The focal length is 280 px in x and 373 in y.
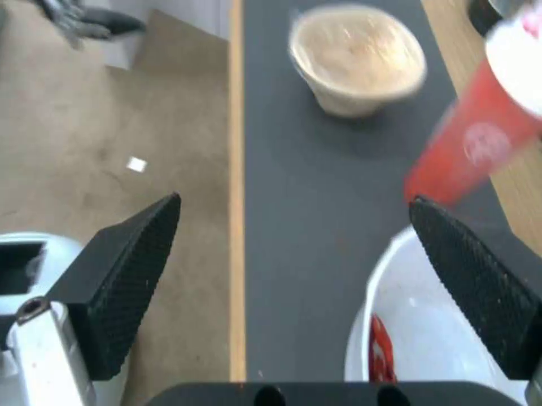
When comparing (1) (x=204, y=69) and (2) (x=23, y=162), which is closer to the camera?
(2) (x=23, y=162)

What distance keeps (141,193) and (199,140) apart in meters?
0.317

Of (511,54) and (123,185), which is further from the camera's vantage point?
(123,185)

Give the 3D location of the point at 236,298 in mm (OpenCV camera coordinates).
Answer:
(-40, 84, 312)

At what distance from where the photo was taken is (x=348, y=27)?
43.3cm

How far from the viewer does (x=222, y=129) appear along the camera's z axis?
135.1 cm

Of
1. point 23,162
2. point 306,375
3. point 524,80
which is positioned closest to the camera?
point 524,80

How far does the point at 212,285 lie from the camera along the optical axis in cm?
107.3

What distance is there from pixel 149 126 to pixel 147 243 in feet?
4.390

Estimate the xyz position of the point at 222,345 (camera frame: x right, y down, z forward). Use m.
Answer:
(-0.184, 0.398, 1.002)

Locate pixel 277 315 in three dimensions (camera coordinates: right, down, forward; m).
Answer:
(0.006, 0.097, 0.309)

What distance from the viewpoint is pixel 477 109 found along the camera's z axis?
0.878 feet

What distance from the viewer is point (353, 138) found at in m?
0.421

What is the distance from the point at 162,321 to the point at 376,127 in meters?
0.905

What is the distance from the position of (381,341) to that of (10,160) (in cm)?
149.4

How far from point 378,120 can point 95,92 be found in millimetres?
1375

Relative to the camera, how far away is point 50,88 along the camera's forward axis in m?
1.284

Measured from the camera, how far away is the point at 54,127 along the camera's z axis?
1217 mm

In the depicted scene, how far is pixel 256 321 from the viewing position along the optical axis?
30.4cm

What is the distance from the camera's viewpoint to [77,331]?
7.0cm

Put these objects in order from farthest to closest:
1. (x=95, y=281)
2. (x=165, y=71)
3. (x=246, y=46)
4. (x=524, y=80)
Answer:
(x=165, y=71) > (x=246, y=46) > (x=524, y=80) > (x=95, y=281)

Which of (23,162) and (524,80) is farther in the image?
(23,162)

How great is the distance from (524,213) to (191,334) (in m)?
0.963
